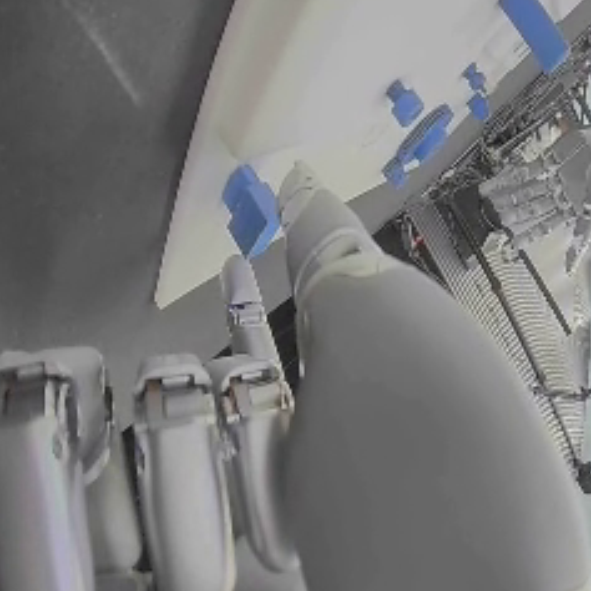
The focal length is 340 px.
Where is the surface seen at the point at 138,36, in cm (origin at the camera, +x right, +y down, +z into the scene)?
(-3.8, -5.0, 6.8)

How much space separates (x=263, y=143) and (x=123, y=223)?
0.195 feet

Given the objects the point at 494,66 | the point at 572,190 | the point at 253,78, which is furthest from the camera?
the point at 572,190

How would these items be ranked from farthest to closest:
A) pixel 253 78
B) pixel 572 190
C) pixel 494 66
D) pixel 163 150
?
pixel 572 190, pixel 494 66, pixel 163 150, pixel 253 78

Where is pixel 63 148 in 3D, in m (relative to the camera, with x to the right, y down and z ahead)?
(-0.062, -0.032, 0.076)

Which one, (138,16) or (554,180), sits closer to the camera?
(138,16)

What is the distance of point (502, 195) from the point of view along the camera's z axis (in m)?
0.410

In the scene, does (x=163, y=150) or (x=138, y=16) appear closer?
(x=138, y=16)

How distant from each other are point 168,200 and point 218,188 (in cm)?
2.1

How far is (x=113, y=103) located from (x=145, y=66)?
0.46 inches

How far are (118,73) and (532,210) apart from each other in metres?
0.485

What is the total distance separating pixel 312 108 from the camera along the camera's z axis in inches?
4.37

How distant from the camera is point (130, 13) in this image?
62 mm

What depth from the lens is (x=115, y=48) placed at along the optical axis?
6.6 cm

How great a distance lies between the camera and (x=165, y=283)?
179 millimetres

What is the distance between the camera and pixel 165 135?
0.102 meters

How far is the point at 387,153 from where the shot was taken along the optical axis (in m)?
0.279

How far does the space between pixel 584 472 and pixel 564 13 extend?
4.027 ft

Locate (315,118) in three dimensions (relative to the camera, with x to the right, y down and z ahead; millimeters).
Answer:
(7, -53, 119)

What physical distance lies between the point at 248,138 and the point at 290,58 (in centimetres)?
2.5

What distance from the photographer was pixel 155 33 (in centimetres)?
7.1

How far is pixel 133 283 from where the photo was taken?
6.33 inches

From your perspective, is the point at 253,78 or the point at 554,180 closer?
the point at 253,78
